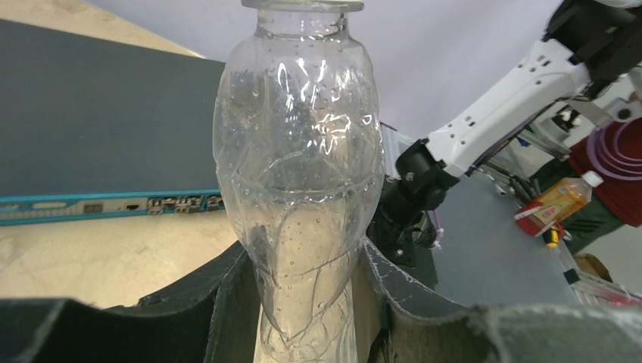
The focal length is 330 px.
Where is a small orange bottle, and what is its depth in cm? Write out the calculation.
Pixel: (565, 198)
Edges: (550, 188), (569, 215)
Span in pixels = √((569 - 550)² + (215 - 188)²) = 33 px
Actual span ≈ 6.8 cm
Depth = focal length · actual span / span in pixels = 330 · 6.8 / 33 = 68.0 cm
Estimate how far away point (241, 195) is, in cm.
8.4
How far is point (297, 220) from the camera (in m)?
0.083
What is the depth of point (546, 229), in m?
0.751
